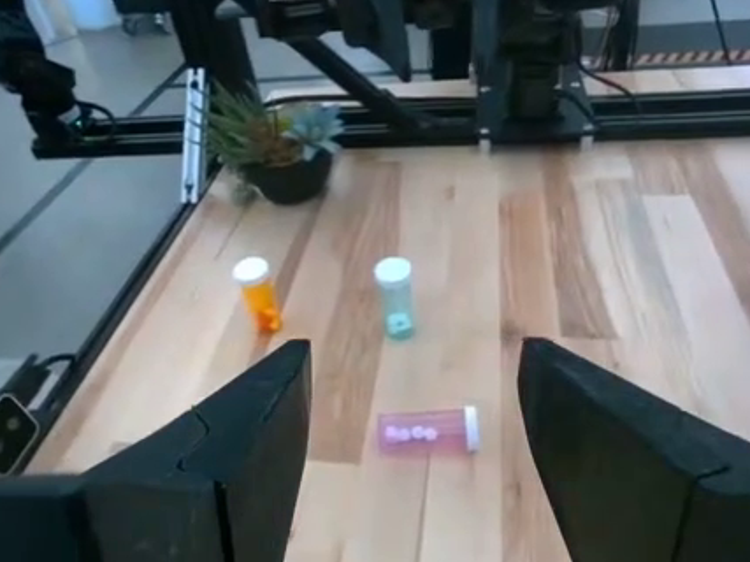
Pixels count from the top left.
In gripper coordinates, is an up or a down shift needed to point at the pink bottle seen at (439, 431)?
down
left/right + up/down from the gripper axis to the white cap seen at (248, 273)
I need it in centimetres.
9.8 left, then 9.8 down
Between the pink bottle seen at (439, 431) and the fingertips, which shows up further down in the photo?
The pink bottle seen at (439, 431).
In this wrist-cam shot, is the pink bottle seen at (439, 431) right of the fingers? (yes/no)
Yes.
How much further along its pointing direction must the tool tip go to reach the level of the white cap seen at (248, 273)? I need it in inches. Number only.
11.8
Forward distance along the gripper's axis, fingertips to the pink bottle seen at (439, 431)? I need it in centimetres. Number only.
21.3
